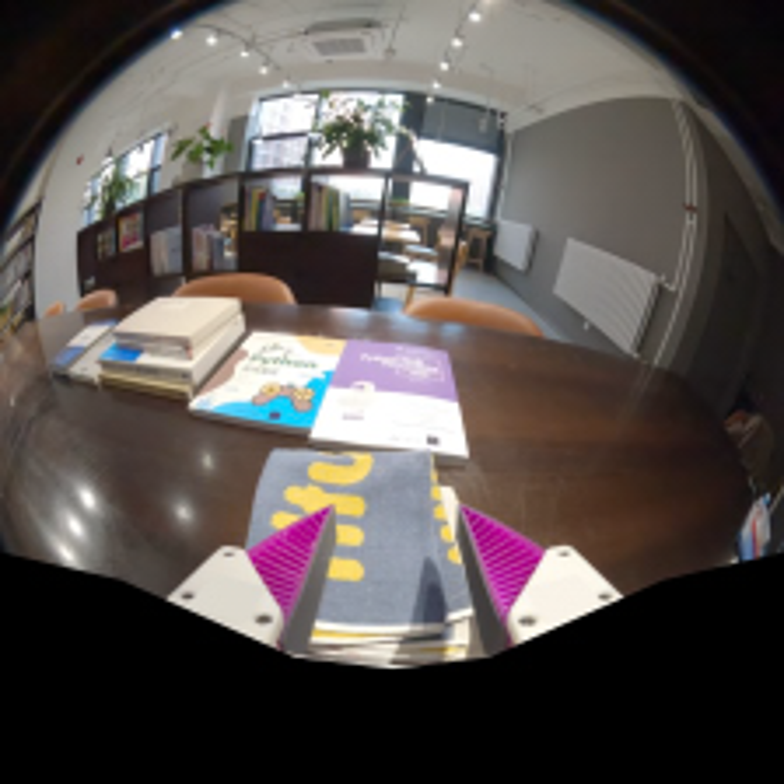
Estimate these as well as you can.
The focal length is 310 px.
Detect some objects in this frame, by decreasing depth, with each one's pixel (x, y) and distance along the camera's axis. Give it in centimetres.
white radiator: [516, 243]; 404.2 cm
white radiator: [607, 292]; 207.8 cm
dark wooden bookshelf: [337, 267]; 137.7 cm
brown chair: [432, 309]; 76.5 cm
brown chair: [257, 288]; 75.3 cm
purple white book: [379, 393]; 42.1 cm
blue white book: [281, 383]; 41.8 cm
stacked thick book: [173, 344]; 36.6 cm
blue white book: [145, 365]; 35.5 cm
stacked thick book: [397, 589]; 19.3 cm

